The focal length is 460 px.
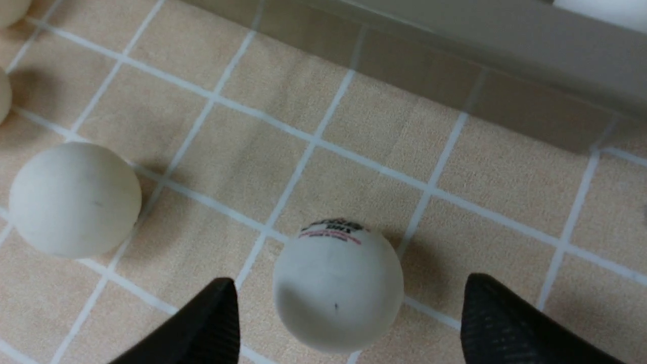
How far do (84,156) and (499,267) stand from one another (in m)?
0.142

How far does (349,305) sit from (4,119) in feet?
0.569

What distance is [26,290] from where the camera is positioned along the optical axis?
0.171 meters

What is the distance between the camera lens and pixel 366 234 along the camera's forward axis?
0.435ft

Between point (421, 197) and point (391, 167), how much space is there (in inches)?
0.63

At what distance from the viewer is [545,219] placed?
0.524 feet

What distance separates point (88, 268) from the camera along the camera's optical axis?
17.1 centimetres

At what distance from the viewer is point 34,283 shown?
17.1 cm

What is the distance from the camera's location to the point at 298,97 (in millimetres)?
185

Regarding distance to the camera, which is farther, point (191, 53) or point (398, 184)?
point (191, 53)

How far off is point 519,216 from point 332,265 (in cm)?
7.6

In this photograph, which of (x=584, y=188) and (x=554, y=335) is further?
(x=584, y=188)

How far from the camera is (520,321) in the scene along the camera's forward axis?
90mm

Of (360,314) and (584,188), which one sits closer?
(360,314)

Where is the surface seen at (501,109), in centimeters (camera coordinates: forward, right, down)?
(16.0, 5.9, -2.8)

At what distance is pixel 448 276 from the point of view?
0.514 ft

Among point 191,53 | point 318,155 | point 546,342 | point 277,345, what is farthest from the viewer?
point 191,53

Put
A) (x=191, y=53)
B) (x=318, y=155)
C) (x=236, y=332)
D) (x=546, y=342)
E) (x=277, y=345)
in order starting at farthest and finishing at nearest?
(x=191, y=53) > (x=318, y=155) > (x=277, y=345) > (x=236, y=332) > (x=546, y=342)

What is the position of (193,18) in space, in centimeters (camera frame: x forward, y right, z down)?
(20.3, -6.2, -7.6)

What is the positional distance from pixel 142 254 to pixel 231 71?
8.1 centimetres

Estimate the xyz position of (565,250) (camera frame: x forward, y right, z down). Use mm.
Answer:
(156, 79, 20)

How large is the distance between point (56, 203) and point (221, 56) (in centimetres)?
8.9

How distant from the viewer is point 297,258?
13.1 cm
